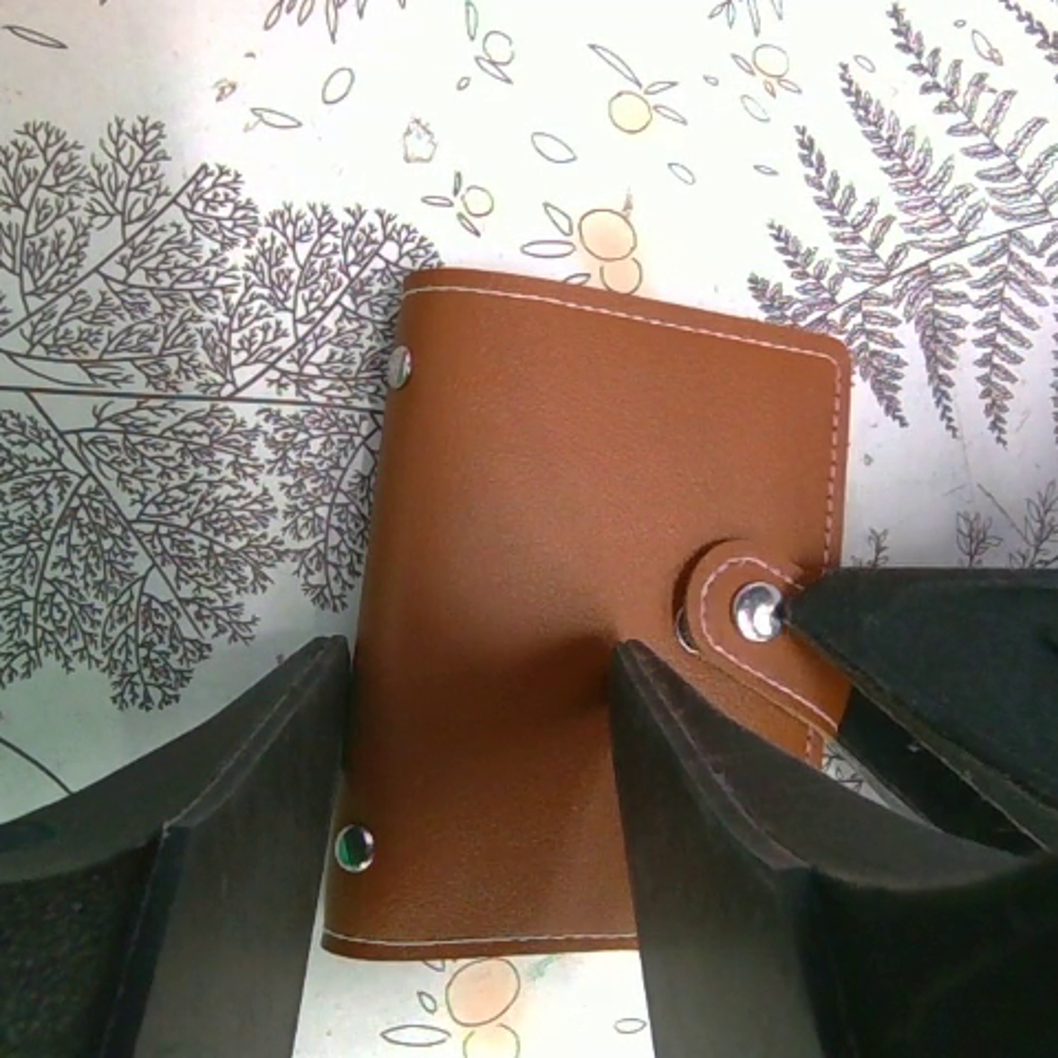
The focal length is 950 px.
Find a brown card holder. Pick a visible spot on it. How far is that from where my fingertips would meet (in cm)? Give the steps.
Where the fingertips would meet: pixel (479, 658), depth: about 14.9 cm
Brown card holder: pixel (616, 452), depth: about 15.3 cm
Ahead = object depth - fingertip depth = 15.3 - 14.9 = 0.4 cm
Right of the fingertips: about 2.2 cm
Down from the fingertips: about -3.3 cm
Total distance = sqrt(ahead^2 + right^2 + down^2) = sqrt(0.4^2 + 2.2^2 + (-3.3)^2) = 4.0 cm
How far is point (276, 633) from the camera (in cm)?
15.0
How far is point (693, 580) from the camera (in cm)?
15.4
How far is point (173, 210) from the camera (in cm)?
14.8
